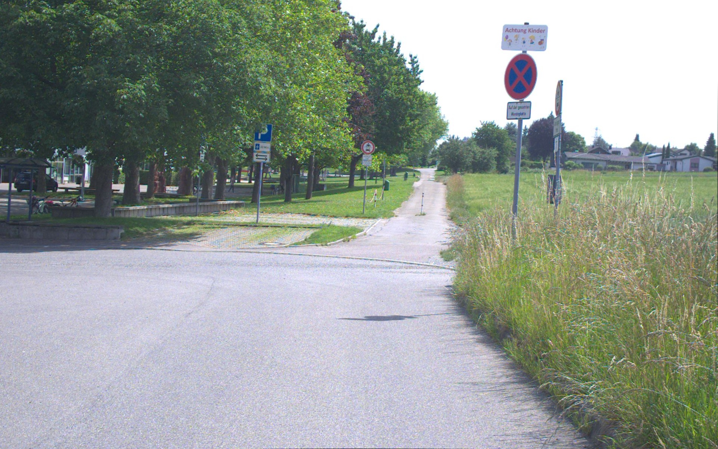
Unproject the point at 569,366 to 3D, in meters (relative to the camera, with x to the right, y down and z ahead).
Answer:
(1.47, 1.01, 8.86)

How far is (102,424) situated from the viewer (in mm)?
8506

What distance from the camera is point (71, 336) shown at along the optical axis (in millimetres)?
13553

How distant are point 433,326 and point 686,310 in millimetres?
7010

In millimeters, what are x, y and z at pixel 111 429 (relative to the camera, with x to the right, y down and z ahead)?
(-1599, 1358, 8366)

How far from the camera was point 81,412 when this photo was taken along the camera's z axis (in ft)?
29.6

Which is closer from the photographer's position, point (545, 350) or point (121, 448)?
point (121, 448)

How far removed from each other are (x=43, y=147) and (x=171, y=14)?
543 centimetres

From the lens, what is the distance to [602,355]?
345 inches

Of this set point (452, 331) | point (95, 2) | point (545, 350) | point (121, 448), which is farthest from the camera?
point (95, 2)

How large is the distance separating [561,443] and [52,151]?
31.1 meters

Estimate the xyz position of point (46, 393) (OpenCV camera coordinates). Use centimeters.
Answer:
(-236, 131, 974)

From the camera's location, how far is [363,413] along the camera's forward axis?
8.89 meters

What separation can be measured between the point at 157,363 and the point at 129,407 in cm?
233

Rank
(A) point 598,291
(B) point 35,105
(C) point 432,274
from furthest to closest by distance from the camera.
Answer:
(B) point 35,105 → (C) point 432,274 → (A) point 598,291

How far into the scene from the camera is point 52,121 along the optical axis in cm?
3624

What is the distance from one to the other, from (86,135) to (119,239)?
10.8ft

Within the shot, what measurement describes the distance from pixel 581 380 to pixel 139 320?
7.88 metres

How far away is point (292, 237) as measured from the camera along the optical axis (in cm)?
3900

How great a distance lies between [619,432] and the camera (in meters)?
7.46

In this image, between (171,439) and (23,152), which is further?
(23,152)

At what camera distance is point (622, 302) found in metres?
8.12
